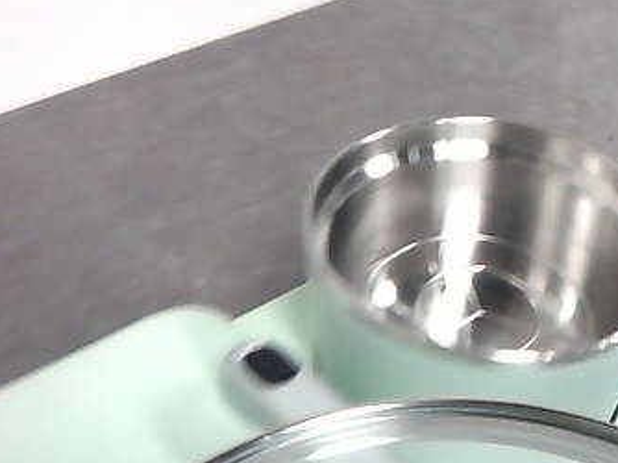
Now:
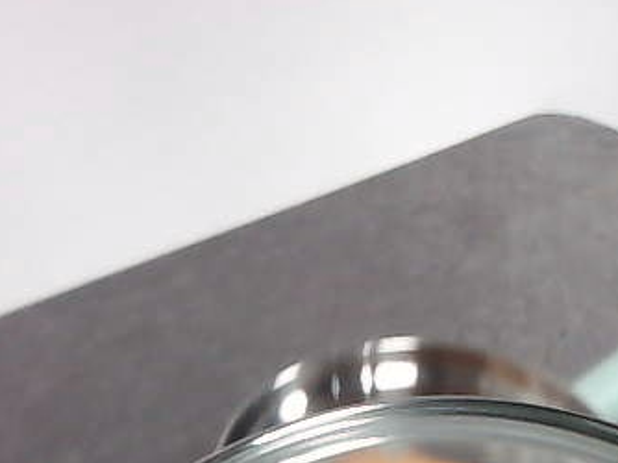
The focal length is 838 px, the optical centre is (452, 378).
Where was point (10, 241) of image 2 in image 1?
[83, 12]
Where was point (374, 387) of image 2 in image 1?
[449, 160]
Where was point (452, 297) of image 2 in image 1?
[505, 95]
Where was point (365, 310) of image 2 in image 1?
[421, 103]
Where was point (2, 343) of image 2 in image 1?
[80, 114]
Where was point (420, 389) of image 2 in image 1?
[487, 163]
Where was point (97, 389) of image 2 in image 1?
[172, 162]
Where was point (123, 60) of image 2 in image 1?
out of view
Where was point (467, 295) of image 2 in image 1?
[520, 94]
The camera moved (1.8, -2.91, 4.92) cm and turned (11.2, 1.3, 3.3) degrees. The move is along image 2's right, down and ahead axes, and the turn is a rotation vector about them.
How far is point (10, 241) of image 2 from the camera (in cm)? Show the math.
Same point in image 1: (83, 12)
Lens distortion: small
Without the rotation = (83, 12) rotated by (-11.2, -1.3, -3.3) degrees = (68, 212)
Parallax in x = 68 - 10 = 58 px
Pixels from centre = 68 - 452 = -384 px
Depth = (focal length * move right - pixels from centre * move ahead) / parallax = (838 * 1.8 - (-384) * 4.92) / 58 = (1508.4 - (-1889.28)) / 58 = 3397.68 / 58 = 58.6 cm
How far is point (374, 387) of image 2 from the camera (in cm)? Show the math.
Same point in image 1: (449, 160)
Lens distortion: small
Without the rotation = (449, 160) rotated by (-11.2, -1.3, -3.3) degrees = (423, 329)
Parallax in y = 329 - 387 = -58 px
Pixels from centre = 329 - 378 = -49 px
Depth = (focal length * move down - pixels from centre * move ahead) / parallax = (838 * (-2.91) - (-49) * 4.92) / (-58) = (-2438.58 - (-241.08)) / (-58) = -2197.5 / (-58) = 37.9 cm
